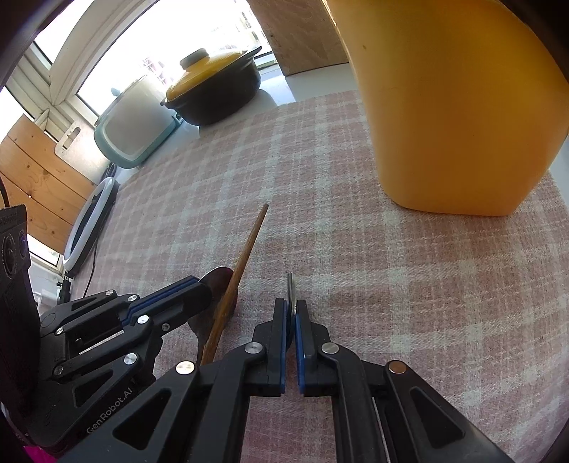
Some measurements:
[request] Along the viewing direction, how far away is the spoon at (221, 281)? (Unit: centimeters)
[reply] approx. 13.4 cm
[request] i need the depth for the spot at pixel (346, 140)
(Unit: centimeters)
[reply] approx. 17.3 cm
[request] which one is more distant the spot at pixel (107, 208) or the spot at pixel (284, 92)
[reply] the spot at pixel (107, 208)
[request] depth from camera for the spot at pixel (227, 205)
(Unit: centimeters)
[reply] approx. 19.1 cm
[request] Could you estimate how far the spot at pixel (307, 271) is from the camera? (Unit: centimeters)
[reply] approx. 13.7 cm
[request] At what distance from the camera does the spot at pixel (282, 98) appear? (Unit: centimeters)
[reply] approx. 25.3 cm
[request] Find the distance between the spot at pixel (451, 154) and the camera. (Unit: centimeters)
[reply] approx. 7.0 cm
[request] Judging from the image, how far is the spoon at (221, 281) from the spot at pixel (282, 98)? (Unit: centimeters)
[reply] approx. 26.0 cm
